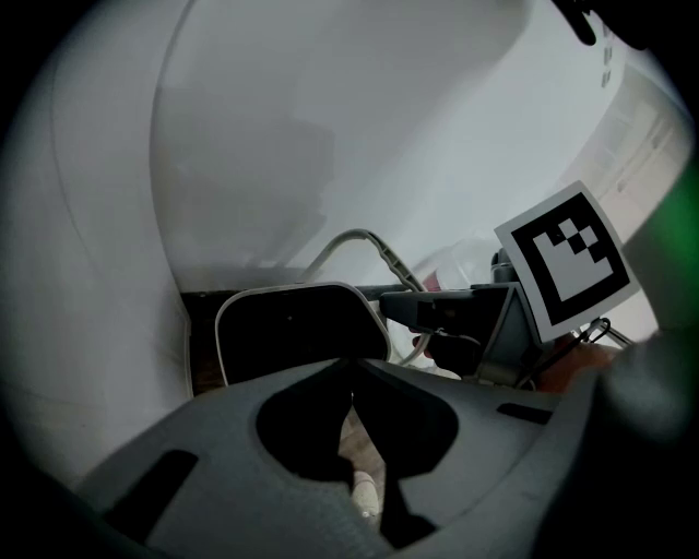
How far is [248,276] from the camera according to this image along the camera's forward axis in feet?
0.889

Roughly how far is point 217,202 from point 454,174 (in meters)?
0.384

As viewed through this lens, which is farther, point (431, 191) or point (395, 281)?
point (395, 281)

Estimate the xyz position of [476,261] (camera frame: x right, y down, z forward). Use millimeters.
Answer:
(336, -46, 366)

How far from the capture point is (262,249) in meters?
0.239

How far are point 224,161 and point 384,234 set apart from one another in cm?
29.0

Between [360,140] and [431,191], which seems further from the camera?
[431,191]

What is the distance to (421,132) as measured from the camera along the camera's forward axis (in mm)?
170

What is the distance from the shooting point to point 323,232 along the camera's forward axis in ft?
0.865

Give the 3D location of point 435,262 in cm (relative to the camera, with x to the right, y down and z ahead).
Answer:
(31.8, -6.0, 55.8)

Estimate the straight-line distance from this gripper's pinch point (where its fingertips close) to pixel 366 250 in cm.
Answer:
27.0

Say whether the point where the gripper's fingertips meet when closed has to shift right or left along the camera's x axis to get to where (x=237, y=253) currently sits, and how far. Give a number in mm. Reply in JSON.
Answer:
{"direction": "left", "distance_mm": 175}

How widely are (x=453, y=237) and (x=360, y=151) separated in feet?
1.402

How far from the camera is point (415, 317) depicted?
13.5cm

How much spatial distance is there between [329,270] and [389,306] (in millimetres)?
220

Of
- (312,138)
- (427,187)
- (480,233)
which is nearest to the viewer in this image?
(312,138)

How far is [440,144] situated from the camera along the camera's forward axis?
19.2cm

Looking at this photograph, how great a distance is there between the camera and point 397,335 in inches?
19.90

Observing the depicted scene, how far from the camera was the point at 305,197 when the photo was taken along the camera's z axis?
201mm

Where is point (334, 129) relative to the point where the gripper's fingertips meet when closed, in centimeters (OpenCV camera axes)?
(-2.2, -21.6, 3.2)

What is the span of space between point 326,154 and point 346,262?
22.6 centimetres

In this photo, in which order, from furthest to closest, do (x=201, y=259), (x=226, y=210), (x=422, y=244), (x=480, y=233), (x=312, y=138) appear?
1. (x=480, y=233)
2. (x=422, y=244)
3. (x=201, y=259)
4. (x=226, y=210)
5. (x=312, y=138)

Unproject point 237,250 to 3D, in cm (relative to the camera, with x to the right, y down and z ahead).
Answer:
(-16.4, -4.3, 21.9)

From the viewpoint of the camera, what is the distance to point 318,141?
0.148 metres

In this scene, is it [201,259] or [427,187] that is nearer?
[201,259]

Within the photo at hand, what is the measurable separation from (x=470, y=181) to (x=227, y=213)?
448 millimetres

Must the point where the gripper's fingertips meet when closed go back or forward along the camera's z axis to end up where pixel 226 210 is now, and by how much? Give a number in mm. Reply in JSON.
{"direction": "forward", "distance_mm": 55}
